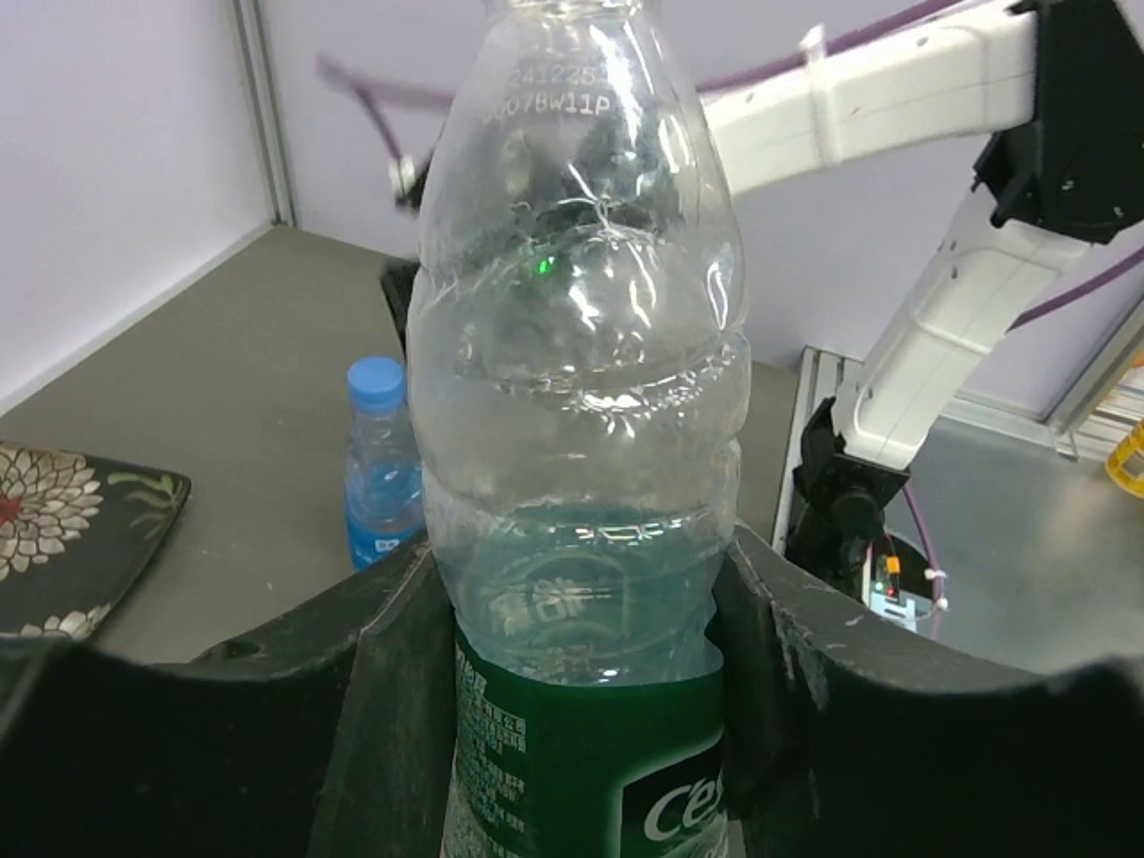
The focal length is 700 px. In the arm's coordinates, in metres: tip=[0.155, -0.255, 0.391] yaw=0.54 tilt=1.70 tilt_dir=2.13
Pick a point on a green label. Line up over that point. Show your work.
Green label: at (569, 773)
Spot straight below the gripper: (585, 520)
Offset right in the image ≈ -0.003 m
Offset up in the image ≈ -0.058 m
Image right, in the arm's axes = (cos(yaw), sin(yaw)) = (cos(0.54), sin(0.54)) = (0.858, 0.514)
Image up, in the arm's axes = (-sin(yaw), cos(yaw)) = (-0.514, 0.858)
Move = offset right × image right + offset up × image up = -0.003 × (0.858, 0.514) + (-0.058) × (-0.514, 0.858) = (0.027, -0.051) m
Target = tip + move = (0.155, -0.255) + (0.027, -0.051) = (0.182, -0.306) m
Distance to move = √(0.027² + (-0.051)²) = 0.058 m
Already lined up (within 0.02 m)? 0.058 ≥ 0.02, so no
